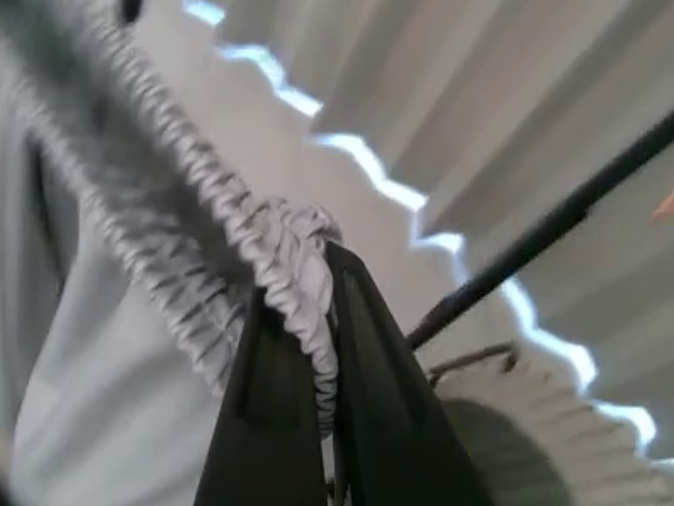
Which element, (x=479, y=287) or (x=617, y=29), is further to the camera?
(x=617, y=29)

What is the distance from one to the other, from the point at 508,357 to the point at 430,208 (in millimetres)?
776

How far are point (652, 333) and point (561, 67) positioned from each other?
638mm

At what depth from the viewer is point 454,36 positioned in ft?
4.19

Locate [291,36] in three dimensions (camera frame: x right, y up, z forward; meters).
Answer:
(-0.134, 0.611, 1.567)

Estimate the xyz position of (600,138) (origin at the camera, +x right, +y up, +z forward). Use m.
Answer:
(0.519, 0.227, 1.177)

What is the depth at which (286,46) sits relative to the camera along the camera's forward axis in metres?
1.60

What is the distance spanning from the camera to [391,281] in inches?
55.98

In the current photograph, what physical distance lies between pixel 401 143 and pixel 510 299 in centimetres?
50.5

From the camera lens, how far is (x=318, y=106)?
1572mm

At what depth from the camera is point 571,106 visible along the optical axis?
1.18 metres

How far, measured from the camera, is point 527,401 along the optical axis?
35.11 inches

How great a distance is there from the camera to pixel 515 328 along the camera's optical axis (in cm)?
150.0

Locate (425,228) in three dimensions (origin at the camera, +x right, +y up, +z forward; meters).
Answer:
(0.230, 0.065, 1.522)

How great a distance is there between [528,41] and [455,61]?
166 millimetres

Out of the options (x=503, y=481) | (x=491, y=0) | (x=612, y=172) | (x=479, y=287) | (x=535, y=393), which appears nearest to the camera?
(x=612, y=172)

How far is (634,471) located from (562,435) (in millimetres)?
101

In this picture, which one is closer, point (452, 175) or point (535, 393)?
point (535, 393)

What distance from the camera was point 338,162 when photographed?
1.58m

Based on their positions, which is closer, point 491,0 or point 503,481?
point 503,481

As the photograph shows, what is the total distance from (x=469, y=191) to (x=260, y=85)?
2.273ft

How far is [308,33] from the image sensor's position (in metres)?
1.52

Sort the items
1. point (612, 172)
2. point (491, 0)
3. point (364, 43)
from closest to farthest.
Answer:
point (612, 172) → point (491, 0) → point (364, 43)
